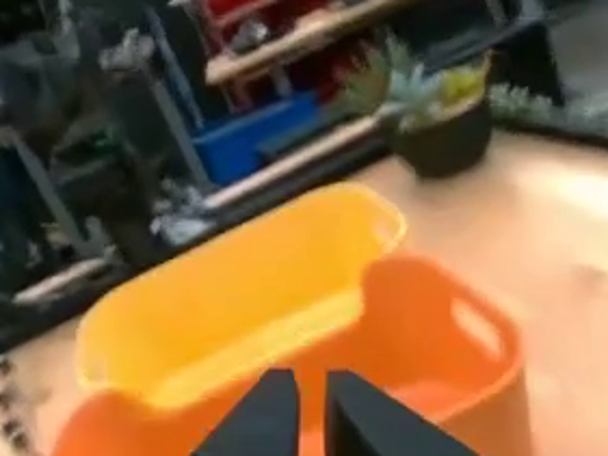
Please estimate how far the point at column 178, row 251 lies from the point at column 243, row 331. Report lengths in millimeters. Answer in a sentence.
The segment joining the point at column 178, row 251 and the point at column 243, row 331 has a length of 239 mm.
Is the distance from the camera to the point at column 243, row 331 smaller than the distance from the camera to the point at column 446, row 199? Return a boolean.
True
Estimate the distance that separates the point at column 98, row 355 and the point at column 446, row 199. Report lengths in millimeters. Answer in a sentence.
Measured in 3D, the distance from the point at column 98, row 355 to the point at column 446, row 199 is 317 mm.
Would you say the point at column 98, row 355 is behind the point at column 282, row 314, depth-wise, from the camera's view? Return a boolean.
False
what's the real distance the point at column 466, row 72 to the point at column 282, row 314
Report lengths in millimeters. Answer in a sentence.
Going straight from the point at column 466, row 72 to the point at column 282, row 314 covers 273 mm.
